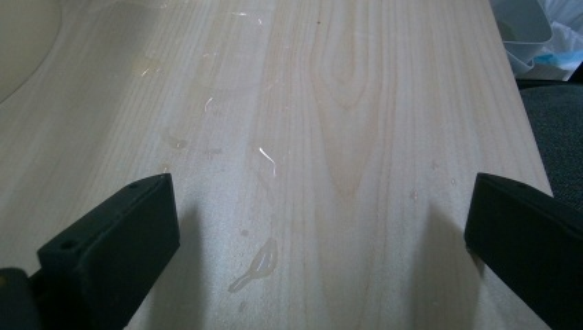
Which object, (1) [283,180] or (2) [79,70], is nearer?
(1) [283,180]

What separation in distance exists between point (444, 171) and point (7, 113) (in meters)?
0.173

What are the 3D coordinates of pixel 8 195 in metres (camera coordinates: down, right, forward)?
(0.011, -0.099, 0.104)

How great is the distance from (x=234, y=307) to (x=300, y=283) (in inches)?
0.82

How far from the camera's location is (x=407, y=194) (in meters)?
0.106

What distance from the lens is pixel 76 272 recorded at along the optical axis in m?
0.052

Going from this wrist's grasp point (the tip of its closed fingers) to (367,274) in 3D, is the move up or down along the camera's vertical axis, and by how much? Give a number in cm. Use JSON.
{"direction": "down", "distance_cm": 2.7}

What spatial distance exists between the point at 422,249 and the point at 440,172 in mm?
31

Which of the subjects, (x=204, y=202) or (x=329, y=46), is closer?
(x=204, y=202)

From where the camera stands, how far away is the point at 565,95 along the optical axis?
19.6 centimetres

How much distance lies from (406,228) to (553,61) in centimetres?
94.9

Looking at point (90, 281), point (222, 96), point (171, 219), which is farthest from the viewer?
point (222, 96)

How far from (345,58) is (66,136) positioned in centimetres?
12.0

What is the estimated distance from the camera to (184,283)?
92mm

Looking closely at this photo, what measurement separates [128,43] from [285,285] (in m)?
0.128

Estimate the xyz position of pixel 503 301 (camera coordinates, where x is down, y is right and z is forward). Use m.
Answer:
(0.042, 0.065, 0.091)

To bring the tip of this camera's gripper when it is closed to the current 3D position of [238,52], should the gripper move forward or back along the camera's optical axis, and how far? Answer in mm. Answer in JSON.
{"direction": "forward", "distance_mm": 23}

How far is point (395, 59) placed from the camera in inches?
5.36

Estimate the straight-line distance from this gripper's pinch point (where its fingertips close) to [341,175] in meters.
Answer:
0.010

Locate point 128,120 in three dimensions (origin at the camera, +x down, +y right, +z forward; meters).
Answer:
(-0.018, -0.065, 0.119)

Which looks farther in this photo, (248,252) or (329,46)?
(329,46)

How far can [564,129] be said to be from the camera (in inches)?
7.21

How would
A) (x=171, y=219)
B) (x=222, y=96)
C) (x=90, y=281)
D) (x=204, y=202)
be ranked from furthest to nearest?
(x=222, y=96) → (x=204, y=202) → (x=171, y=219) → (x=90, y=281)

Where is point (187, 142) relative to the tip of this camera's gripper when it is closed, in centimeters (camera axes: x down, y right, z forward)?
(-1.6, -5.0, 0.1)

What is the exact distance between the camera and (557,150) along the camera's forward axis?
17.8 cm

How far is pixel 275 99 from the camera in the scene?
125 mm

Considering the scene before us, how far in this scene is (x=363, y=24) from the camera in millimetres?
147
